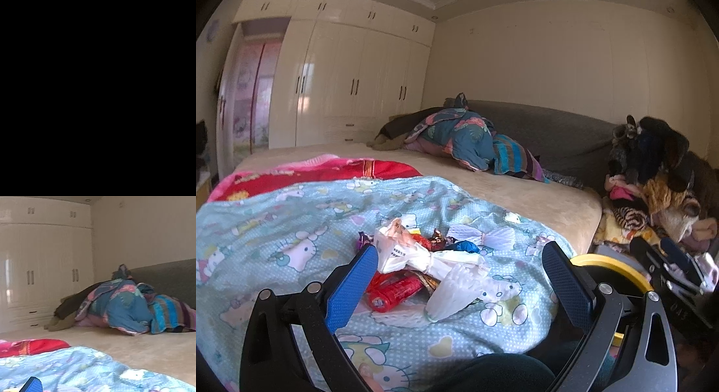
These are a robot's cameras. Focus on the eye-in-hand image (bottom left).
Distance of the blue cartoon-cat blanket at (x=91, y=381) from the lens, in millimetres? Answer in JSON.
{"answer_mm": 474}
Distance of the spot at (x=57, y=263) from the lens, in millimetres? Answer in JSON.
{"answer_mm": 3177}
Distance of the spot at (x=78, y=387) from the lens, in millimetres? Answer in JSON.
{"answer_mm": 448}
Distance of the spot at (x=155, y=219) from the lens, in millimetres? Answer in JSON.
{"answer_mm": 2273}
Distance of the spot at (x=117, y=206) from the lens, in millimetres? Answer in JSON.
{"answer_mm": 2914}
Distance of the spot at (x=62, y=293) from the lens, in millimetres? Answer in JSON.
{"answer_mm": 3186}
